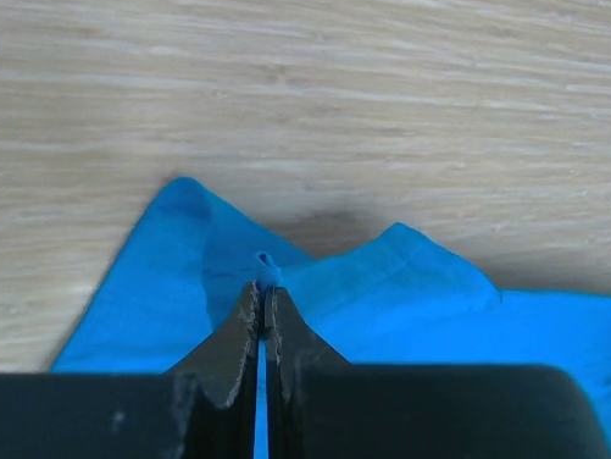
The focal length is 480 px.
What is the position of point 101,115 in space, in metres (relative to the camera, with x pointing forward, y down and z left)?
(0.241, -0.059, 0.105)

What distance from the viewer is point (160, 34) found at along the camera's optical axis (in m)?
0.25

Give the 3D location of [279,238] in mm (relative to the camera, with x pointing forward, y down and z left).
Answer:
(281, 5, 15)

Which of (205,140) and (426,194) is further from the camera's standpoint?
(426,194)

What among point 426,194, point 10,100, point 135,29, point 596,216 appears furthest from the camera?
point 596,216

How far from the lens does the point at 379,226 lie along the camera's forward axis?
0.32m

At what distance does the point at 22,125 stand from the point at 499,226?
12.66 inches

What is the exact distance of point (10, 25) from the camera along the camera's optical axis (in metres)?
0.22

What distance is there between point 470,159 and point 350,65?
11.4 cm

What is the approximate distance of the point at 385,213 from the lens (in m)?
0.32

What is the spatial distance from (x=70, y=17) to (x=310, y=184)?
0.16 m

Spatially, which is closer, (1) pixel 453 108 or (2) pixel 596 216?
(1) pixel 453 108

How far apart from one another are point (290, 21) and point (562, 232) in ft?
0.91

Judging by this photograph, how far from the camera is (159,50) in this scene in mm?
251

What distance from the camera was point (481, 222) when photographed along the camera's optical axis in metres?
0.36

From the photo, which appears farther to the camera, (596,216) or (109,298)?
(596,216)

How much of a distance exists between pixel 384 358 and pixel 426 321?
0.04 m

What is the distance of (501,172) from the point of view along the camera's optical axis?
36.5 centimetres

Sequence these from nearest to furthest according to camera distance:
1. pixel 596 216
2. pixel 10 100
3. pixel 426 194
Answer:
pixel 10 100 → pixel 426 194 → pixel 596 216

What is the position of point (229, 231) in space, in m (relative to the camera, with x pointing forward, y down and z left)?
(0.259, 0.001, 0.041)

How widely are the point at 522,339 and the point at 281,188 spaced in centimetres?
22.5

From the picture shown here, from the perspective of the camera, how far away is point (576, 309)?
39.3 centimetres

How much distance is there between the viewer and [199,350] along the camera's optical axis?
3.66 inches
